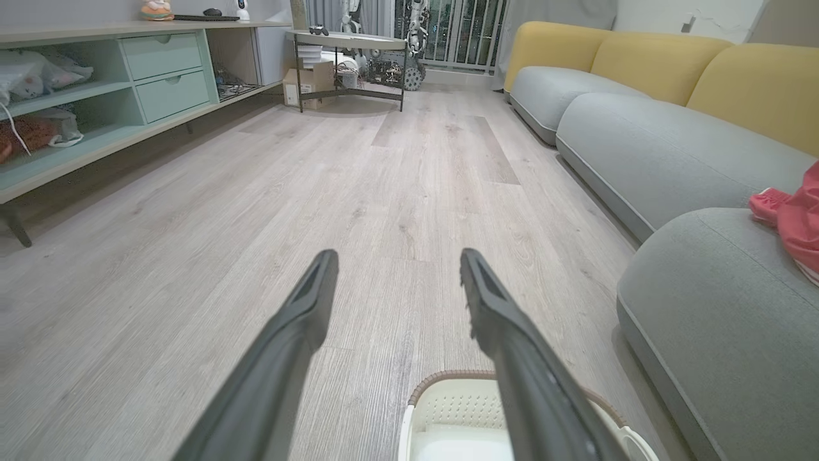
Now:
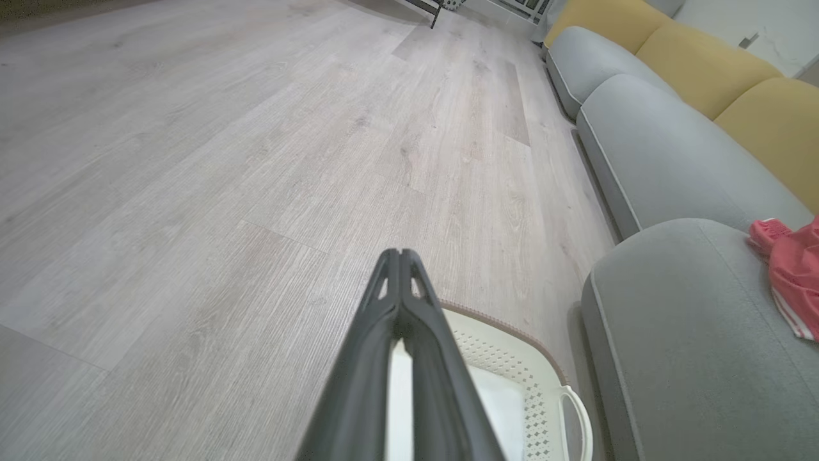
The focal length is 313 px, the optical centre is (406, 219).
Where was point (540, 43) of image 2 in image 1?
[501, 90]
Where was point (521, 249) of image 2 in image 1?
[543, 287]
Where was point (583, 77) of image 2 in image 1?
[549, 107]
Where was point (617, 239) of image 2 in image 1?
[636, 247]
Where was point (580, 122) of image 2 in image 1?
[561, 147]
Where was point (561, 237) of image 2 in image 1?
[580, 262]
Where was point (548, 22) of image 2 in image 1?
[502, 71]
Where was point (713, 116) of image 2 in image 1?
[684, 102]
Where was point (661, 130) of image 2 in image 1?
[636, 133]
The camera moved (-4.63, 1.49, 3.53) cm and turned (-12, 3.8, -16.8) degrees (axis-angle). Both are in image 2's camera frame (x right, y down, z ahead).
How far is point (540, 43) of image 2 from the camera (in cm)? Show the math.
Match in image 1: (501, 90)
Lens distortion: small
With the camera's turn undone = (501, 90) rotated by (12, -3.8, 16.8) degrees = (533, 45)
Parallax in x = 533 - 540 = -7 px, too small to triangulate
Depth ≈ 308.1 cm
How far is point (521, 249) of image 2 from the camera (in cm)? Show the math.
Match in image 1: (543, 287)
Lens distortion: small
With the camera's turn undone = (543, 287) rotated by (12, -3.8, 16.8) degrees = (500, 252)
Parallax in x = 500 - 521 = -21 px
Pixels from centre = 500 - 406 = 94 px
Depth = (focal length · move right - pixels from centre · move ahead) / parallax = (313 · (-4.63) - 94 · 3.53) / (-21) = (-1449.19 - 331.82) / (-21) = -1781.01 / (-21) = 84.8 cm
